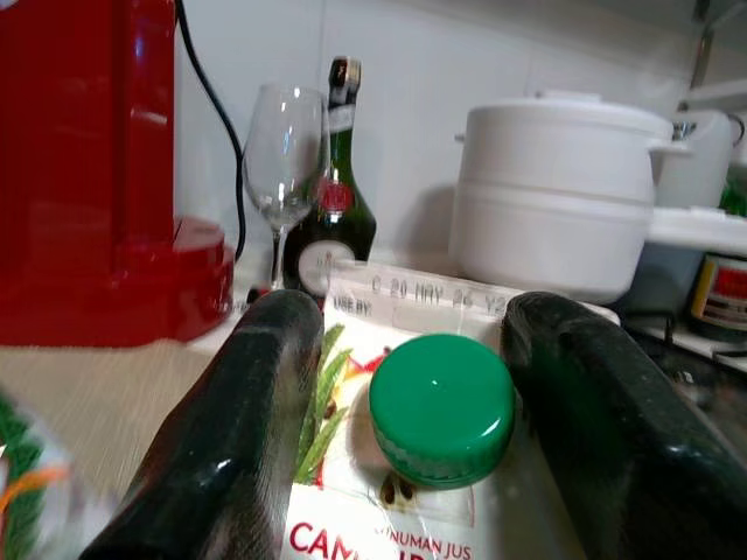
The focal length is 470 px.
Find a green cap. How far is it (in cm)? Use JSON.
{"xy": [441, 407], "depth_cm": 8.2}
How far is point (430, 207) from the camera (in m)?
0.62
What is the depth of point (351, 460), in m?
0.09
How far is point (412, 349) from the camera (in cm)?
9.5
